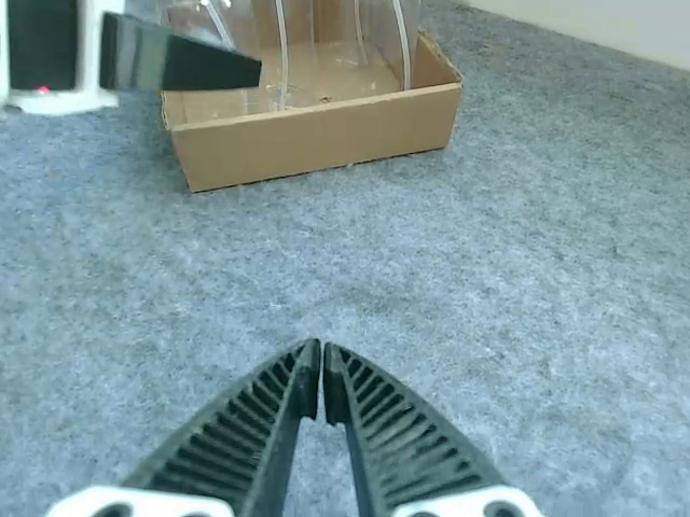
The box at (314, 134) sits 25 centimetres from the camera.
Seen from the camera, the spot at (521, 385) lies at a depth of 19 centimetres.
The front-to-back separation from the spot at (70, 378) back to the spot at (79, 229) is 5 centimetres.
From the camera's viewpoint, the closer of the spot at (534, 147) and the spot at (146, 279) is the spot at (146, 279).
